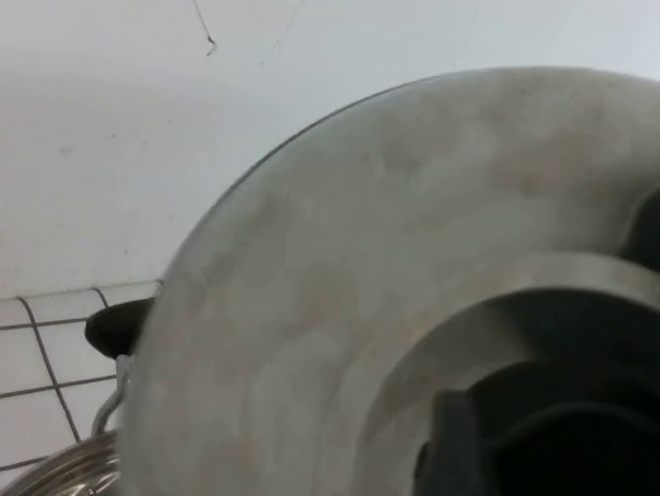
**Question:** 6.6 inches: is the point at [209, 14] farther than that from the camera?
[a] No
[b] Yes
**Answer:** [b] Yes

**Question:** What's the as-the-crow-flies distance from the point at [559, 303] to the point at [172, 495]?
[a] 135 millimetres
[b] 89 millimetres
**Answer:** [b] 89 millimetres

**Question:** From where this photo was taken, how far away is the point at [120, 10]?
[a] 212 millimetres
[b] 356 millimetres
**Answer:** [b] 356 millimetres

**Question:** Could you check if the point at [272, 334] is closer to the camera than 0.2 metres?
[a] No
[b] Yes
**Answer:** [b] Yes

